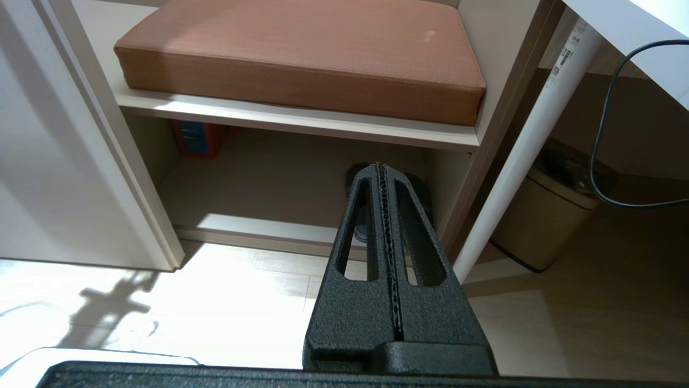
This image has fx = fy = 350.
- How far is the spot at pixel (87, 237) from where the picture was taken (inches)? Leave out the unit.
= 31.5
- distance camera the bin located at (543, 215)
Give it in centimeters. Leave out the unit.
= 86.0
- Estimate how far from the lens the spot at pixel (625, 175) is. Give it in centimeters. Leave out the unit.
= 129.9
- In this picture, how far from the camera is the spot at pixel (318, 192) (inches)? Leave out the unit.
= 41.0
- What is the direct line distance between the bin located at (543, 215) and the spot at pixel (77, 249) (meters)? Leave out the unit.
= 1.137
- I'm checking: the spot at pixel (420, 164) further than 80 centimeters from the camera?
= Yes.
